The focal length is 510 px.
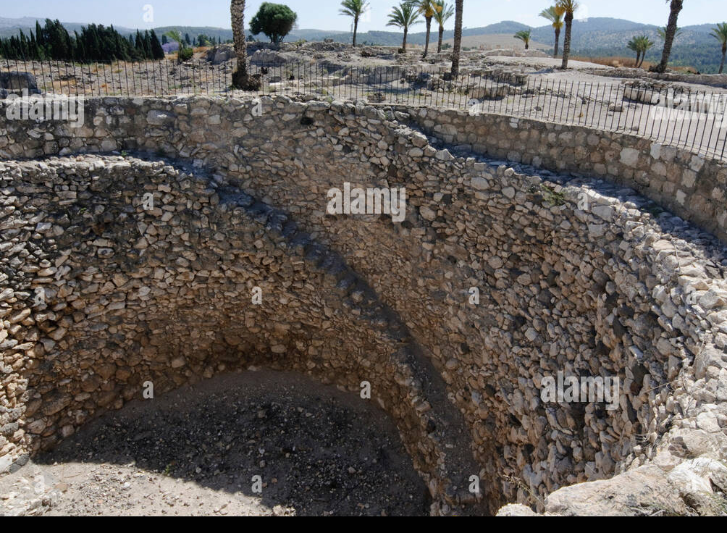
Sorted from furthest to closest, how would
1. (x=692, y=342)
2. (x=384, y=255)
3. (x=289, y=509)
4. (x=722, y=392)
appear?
(x=384, y=255) → (x=289, y=509) → (x=692, y=342) → (x=722, y=392)

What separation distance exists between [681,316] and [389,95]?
9.42 metres

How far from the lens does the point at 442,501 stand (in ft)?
29.6

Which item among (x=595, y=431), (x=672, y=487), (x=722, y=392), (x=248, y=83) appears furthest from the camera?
(x=248, y=83)

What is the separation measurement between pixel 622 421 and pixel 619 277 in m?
1.79

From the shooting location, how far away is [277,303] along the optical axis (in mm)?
11376

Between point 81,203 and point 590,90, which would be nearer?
point 81,203

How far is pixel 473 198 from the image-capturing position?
931 centimetres

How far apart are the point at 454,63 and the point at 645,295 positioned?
47.9 feet

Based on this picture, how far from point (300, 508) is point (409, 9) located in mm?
32462

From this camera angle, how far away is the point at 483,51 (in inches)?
1345

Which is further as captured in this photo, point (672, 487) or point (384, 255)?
point (384, 255)

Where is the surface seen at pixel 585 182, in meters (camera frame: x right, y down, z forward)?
(3.63, -1.37, 8.26)

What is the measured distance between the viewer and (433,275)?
1024 centimetres

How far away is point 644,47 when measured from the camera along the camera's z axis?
37.0 metres

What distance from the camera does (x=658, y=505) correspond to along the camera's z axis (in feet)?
11.0

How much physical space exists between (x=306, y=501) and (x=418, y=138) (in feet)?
23.0

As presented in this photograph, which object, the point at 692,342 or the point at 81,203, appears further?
the point at 81,203

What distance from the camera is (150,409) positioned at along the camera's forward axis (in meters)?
10.9

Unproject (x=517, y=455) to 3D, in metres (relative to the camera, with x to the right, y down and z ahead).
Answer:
(2.32, 2.84, 7.88)

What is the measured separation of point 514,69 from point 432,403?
57.1ft

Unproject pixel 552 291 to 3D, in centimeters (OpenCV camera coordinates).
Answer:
(291, 38, 790)

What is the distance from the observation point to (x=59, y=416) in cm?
1006
